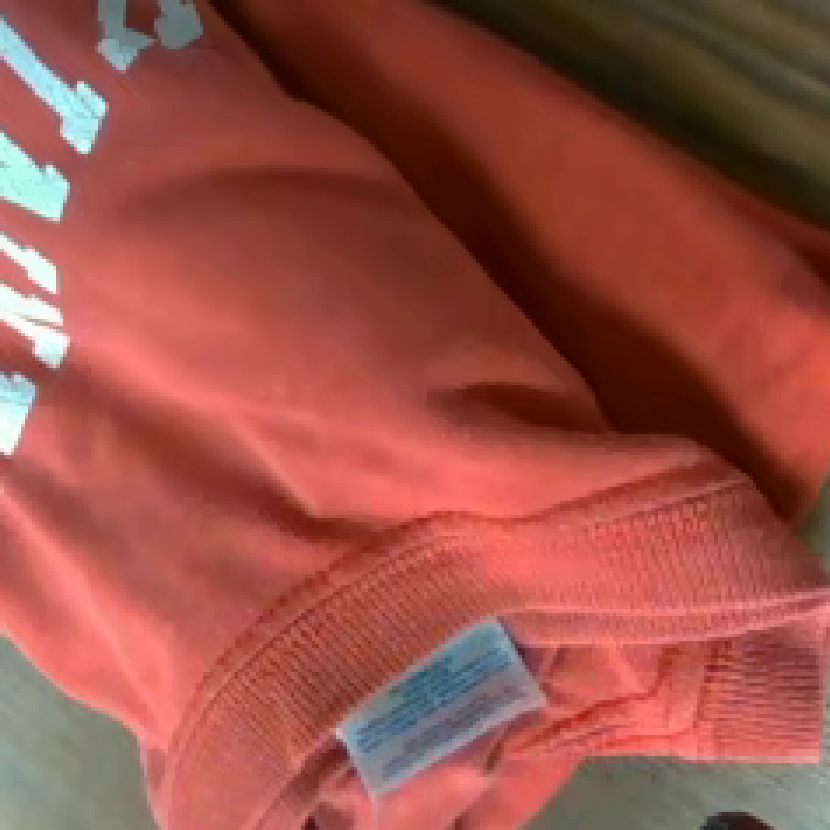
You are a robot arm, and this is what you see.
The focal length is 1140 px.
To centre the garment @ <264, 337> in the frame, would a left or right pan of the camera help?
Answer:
Left
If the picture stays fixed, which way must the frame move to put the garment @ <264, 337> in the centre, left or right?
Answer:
Left
